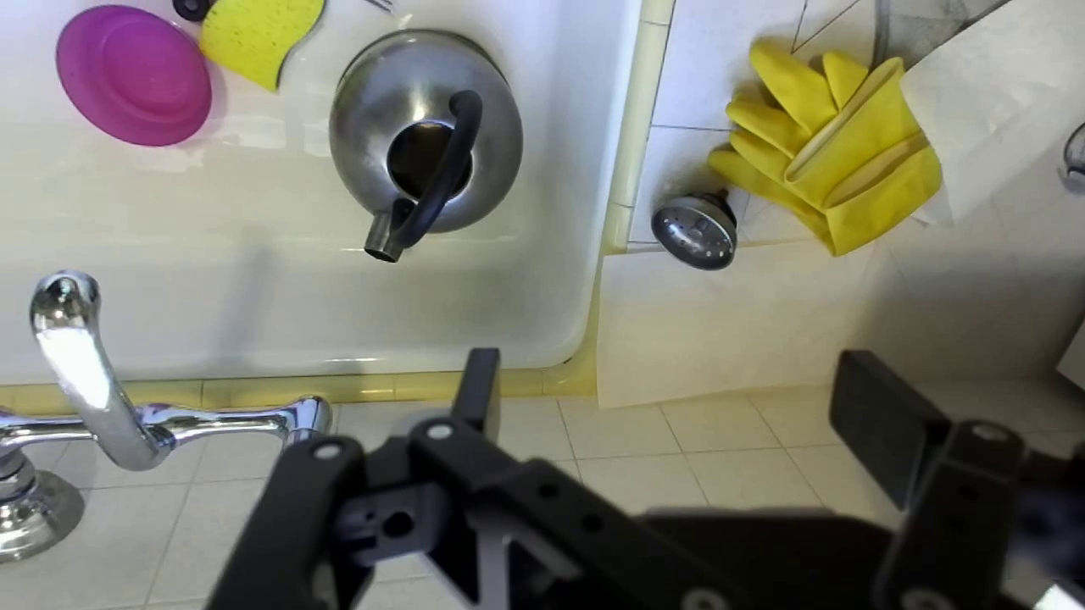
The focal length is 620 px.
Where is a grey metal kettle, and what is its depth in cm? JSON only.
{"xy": [361, 139], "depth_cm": 56.3}
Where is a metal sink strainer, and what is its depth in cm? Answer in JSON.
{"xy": [694, 230], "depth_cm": 54.9}
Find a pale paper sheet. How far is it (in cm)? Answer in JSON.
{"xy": [721, 327], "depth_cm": 65.4}
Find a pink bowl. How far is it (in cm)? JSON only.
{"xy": [139, 81], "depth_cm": 59.1}
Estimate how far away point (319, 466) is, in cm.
10.2
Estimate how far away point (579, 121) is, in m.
0.599
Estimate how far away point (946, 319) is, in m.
0.700
